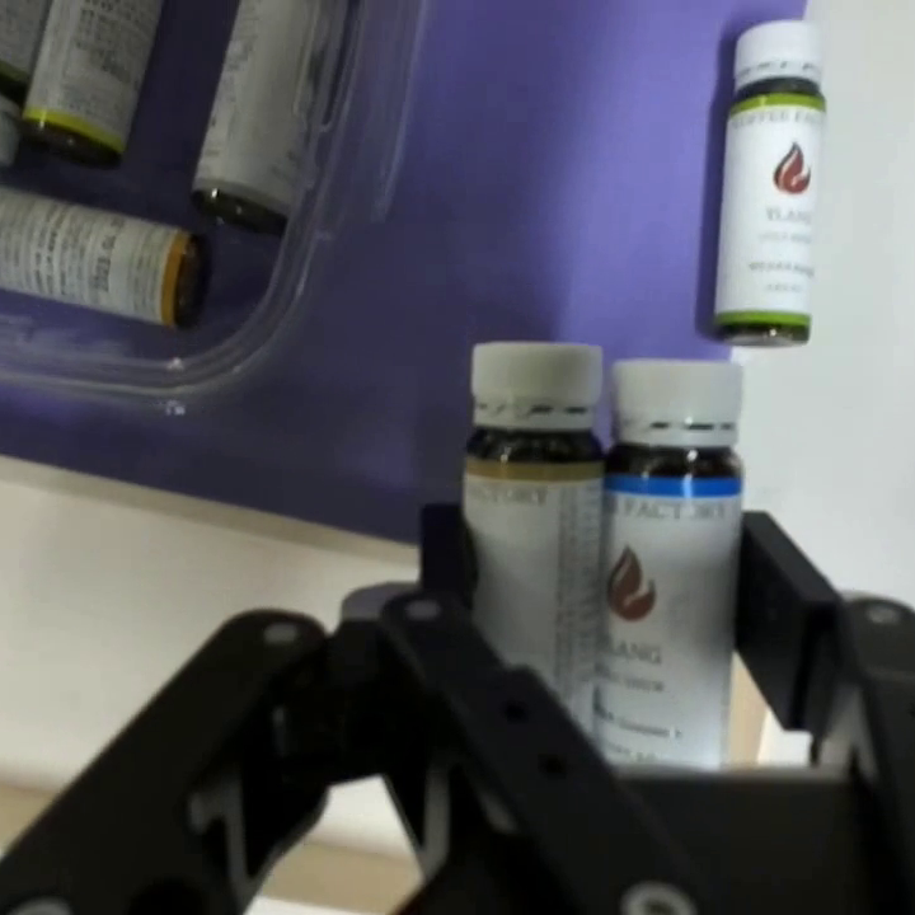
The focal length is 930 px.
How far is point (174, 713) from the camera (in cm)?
10.2
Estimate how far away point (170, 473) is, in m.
0.246
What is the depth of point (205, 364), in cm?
24.4
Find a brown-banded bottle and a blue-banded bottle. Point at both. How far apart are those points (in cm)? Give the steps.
Brown-banded bottle: pixel (533, 533), depth ~ 15.3 cm
Blue-banded bottle: pixel (670, 583), depth ~ 15.0 cm
Difference in the image plane ~ 2.3 cm
Depth difference = 15.3 - 15.0 = 0.3 cm
Total distance = sqrt(difference in the image plane**2 + depth difference**2) = sqrt(2.3**2 + 0.3**2) = 2.3 cm
